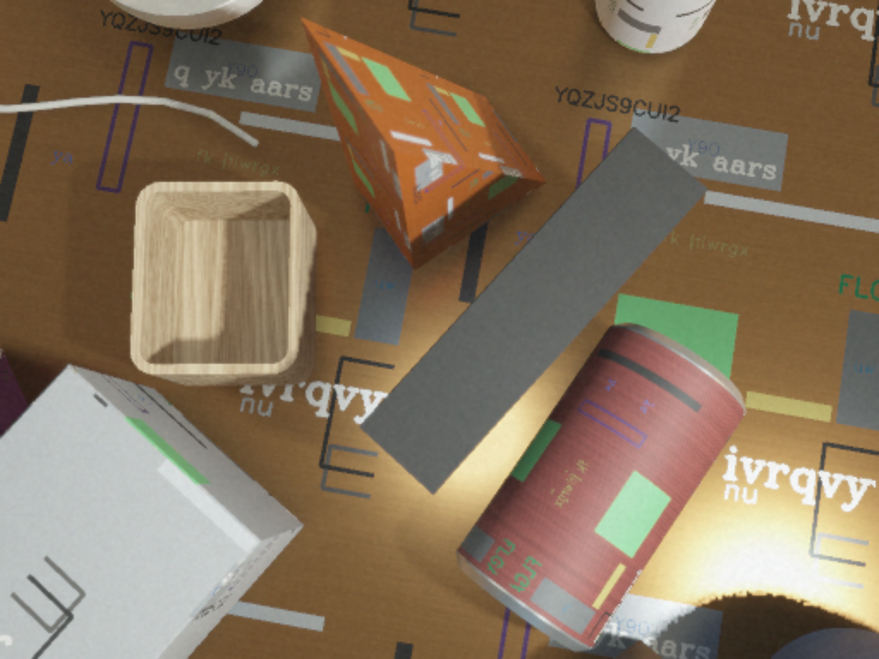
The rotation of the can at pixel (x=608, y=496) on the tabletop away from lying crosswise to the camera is 55°.
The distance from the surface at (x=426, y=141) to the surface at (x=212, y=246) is 167mm.
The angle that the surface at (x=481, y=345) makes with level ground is 0°.
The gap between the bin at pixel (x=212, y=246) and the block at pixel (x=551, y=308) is 42mm.
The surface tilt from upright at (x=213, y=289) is 90°.
